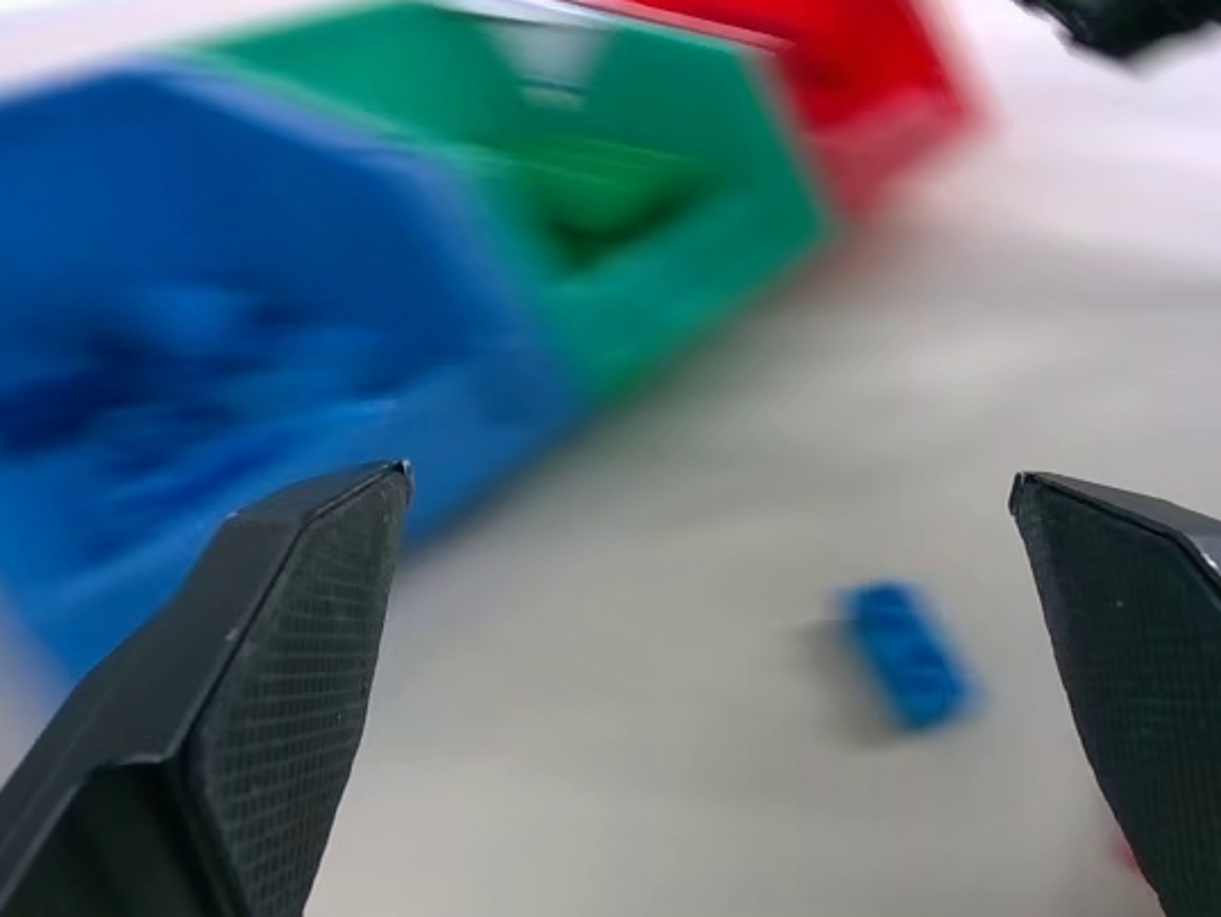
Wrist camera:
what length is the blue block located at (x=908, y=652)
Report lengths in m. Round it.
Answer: 0.03
